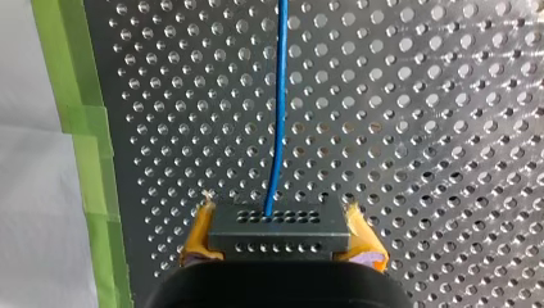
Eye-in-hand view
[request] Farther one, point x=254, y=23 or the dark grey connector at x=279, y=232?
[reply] point x=254, y=23
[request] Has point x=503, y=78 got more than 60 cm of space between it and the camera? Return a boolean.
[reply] false
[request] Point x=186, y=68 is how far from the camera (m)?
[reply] ~0.320 m
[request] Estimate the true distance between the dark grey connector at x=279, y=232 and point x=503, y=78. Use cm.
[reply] ~23.9 cm
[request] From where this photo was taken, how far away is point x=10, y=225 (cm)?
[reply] ~43.1 cm
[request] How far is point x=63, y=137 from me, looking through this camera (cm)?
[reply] ~36.7 cm
